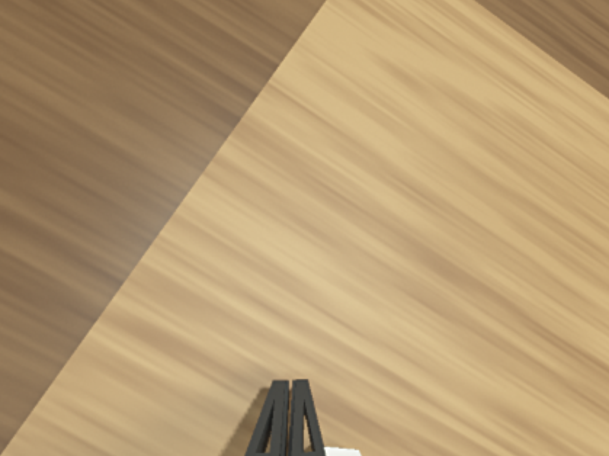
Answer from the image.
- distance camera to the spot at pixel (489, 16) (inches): 9
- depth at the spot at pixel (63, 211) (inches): 6
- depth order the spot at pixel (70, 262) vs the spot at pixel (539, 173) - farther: spot at pixel (539, 173)
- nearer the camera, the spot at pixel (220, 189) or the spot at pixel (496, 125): spot at pixel (220, 189)
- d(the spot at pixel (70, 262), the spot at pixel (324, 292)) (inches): 3
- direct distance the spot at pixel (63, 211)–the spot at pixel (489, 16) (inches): 7
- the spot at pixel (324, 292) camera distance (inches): 7
